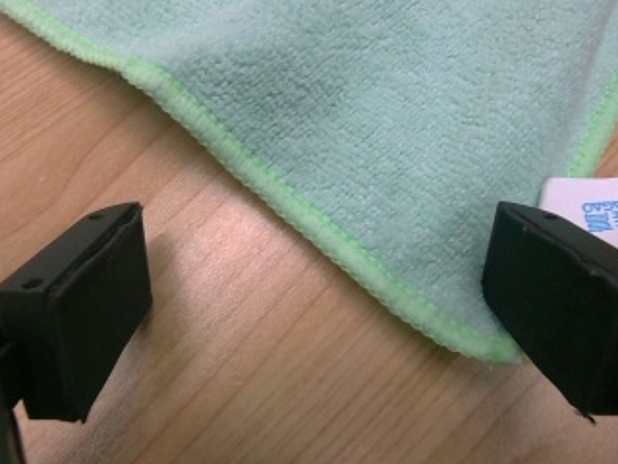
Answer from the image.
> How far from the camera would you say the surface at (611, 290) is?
0.065 m
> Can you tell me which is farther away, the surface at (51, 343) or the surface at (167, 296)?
the surface at (167, 296)
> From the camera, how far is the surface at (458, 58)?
0.116 m
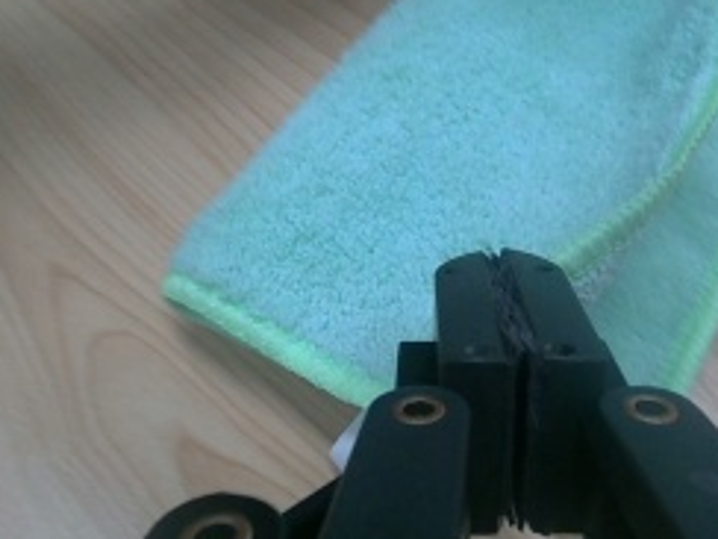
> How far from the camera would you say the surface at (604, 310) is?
0.155 m
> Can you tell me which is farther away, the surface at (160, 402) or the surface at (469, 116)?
the surface at (469, 116)
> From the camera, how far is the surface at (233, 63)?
0.233 m
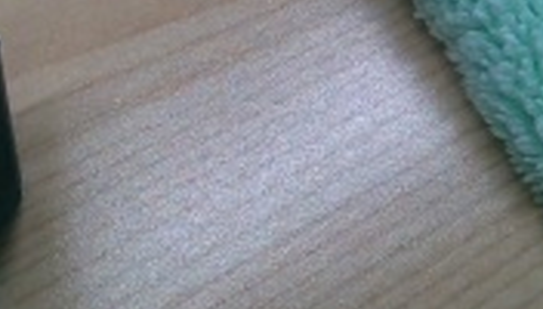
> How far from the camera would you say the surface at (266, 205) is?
0.097 m
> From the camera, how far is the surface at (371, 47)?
0.103 m
